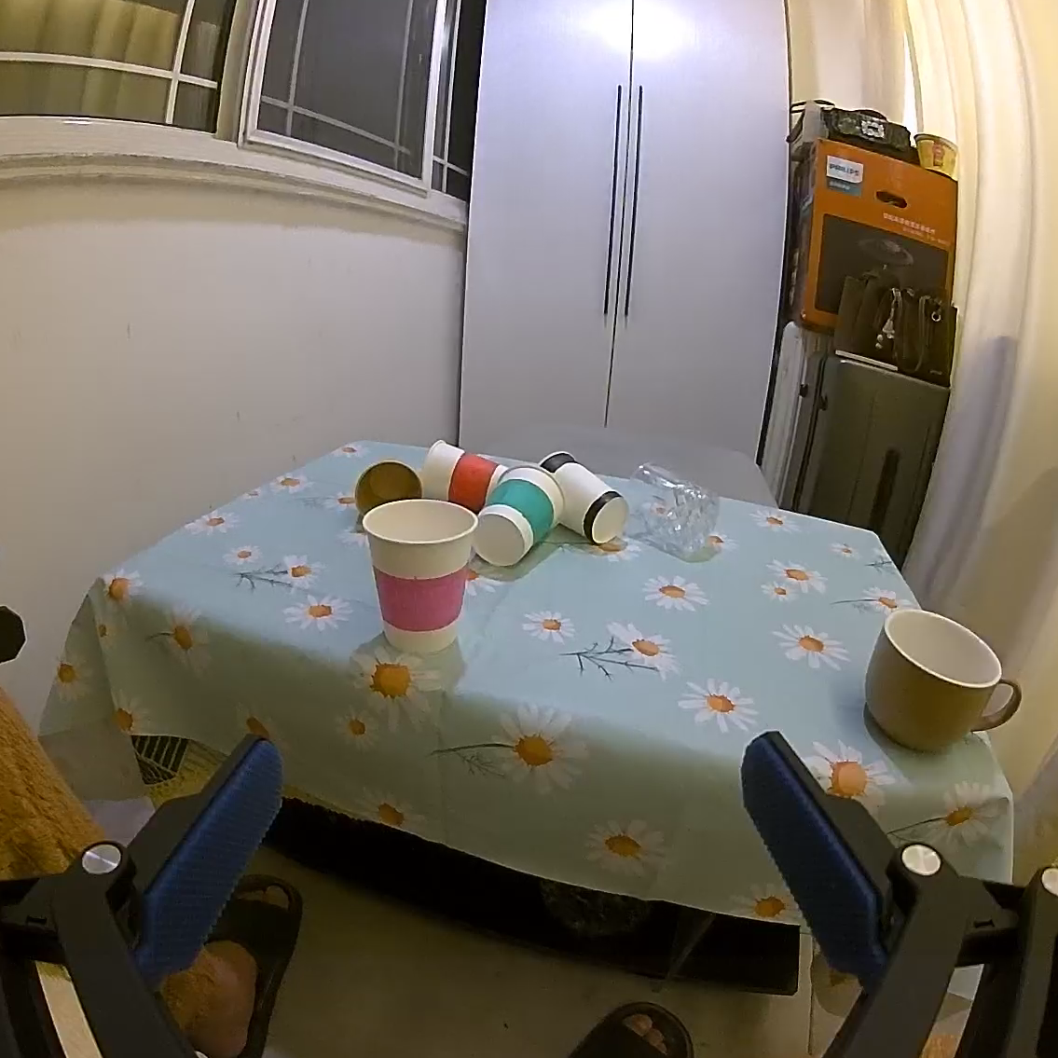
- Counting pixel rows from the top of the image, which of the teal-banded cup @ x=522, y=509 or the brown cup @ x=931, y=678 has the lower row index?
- The teal-banded cup.
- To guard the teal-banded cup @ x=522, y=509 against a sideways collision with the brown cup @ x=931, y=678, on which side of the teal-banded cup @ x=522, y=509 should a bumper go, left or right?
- Right.
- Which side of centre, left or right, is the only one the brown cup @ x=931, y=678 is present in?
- Right.
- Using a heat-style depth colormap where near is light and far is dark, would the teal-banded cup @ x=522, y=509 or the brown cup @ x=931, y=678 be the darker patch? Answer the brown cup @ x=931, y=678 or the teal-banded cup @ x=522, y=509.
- The teal-banded cup.
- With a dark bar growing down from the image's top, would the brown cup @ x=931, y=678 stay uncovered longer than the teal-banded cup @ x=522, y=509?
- Yes.
